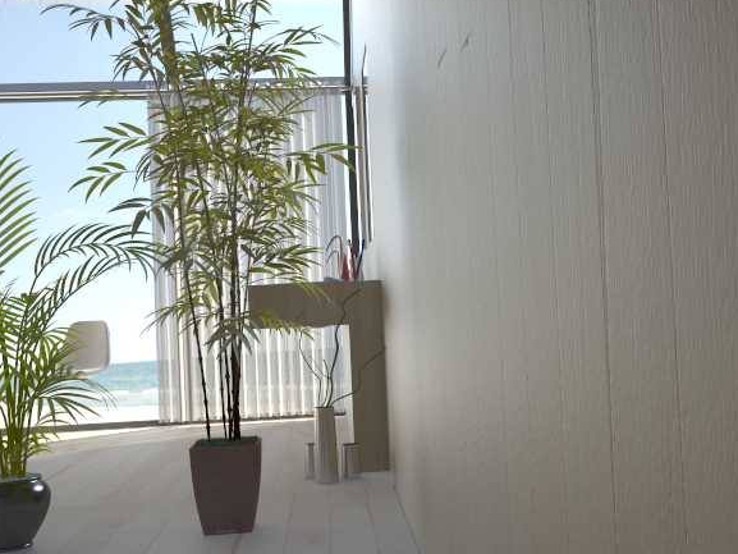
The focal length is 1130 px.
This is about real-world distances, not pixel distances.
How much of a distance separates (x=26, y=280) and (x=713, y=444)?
56.5ft

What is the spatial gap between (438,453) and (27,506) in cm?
150

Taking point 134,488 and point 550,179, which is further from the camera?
point 134,488

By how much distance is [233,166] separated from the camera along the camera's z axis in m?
3.64

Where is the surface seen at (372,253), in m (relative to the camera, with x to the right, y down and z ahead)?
(0.02, -0.11, 5.24)

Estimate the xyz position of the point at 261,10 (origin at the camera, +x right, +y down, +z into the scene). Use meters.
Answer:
(-1.63, -4.08, 17.55)

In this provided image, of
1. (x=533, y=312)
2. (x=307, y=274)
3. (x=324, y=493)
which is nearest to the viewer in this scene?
(x=533, y=312)

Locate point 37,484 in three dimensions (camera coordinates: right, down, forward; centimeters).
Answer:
(-96, 60, 340)

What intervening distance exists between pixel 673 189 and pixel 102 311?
17.1 metres

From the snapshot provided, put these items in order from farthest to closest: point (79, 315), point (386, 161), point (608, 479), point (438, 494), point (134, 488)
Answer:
point (79, 315)
point (134, 488)
point (386, 161)
point (438, 494)
point (608, 479)

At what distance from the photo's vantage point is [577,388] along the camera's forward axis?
39.3 inches

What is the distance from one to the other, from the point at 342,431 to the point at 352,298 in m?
1.79

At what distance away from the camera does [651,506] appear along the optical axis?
0.77 metres

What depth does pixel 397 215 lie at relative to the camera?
11.1 feet

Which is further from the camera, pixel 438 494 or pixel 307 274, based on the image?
pixel 307 274

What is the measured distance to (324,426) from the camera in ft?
14.2

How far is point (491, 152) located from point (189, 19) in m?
16.8

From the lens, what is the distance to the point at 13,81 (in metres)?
17.1

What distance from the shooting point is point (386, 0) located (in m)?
3.43

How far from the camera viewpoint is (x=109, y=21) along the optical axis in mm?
3304

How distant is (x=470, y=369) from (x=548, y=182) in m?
0.72

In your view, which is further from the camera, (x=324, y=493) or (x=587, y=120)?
(x=324, y=493)

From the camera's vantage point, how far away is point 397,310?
11.8ft
